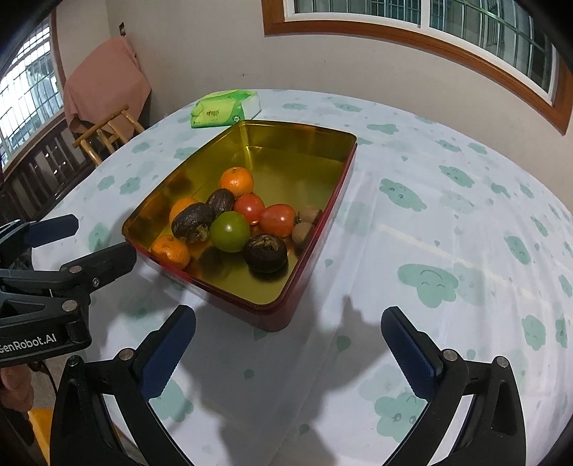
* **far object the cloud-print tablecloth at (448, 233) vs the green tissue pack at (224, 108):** the green tissue pack
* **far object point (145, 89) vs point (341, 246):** point (145, 89)
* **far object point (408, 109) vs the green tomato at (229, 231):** point (408, 109)
